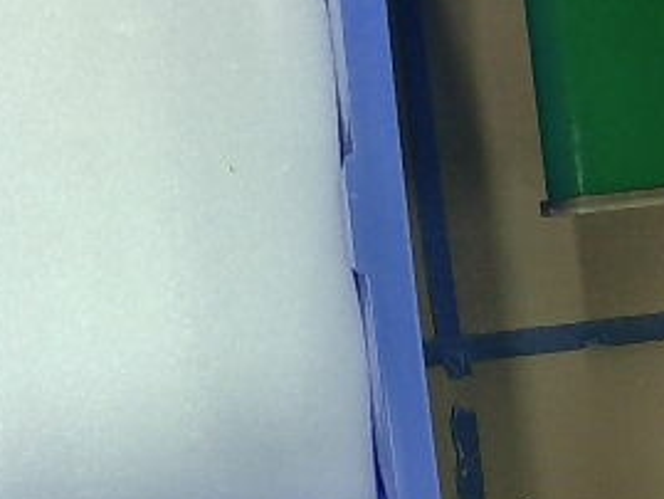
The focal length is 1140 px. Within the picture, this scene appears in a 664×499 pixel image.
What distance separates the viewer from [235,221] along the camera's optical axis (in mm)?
385

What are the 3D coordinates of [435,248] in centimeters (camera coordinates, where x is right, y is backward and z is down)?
(3.7, -41.7, 0.0)

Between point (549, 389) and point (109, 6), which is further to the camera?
point (549, 389)

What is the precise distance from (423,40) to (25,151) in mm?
147

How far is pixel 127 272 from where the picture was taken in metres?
0.385

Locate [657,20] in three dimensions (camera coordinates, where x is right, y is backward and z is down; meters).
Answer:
(0.097, -0.347, -0.068)

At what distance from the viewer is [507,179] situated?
0.417 meters

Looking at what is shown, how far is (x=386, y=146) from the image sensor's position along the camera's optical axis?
0.281 meters

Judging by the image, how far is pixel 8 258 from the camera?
1.263 feet

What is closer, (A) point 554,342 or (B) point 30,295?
(B) point 30,295

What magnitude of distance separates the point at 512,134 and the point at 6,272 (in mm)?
186

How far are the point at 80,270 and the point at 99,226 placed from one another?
0.054ft

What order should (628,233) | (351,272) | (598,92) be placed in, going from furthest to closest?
(628,233) → (351,272) → (598,92)

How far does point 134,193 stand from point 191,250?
2.7cm

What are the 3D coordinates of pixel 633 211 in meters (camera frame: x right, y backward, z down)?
(0.108, -0.416, -0.014)

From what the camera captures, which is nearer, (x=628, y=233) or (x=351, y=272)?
(x=351, y=272)

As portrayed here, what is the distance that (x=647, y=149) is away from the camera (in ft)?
1.138

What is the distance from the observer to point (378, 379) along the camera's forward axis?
0.970 feet

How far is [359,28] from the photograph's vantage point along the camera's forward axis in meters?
0.282

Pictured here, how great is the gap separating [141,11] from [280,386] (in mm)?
136

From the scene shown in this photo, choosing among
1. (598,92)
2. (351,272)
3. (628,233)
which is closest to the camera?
(598,92)

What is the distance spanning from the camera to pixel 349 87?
0.926 feet

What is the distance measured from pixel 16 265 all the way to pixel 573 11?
0.199m
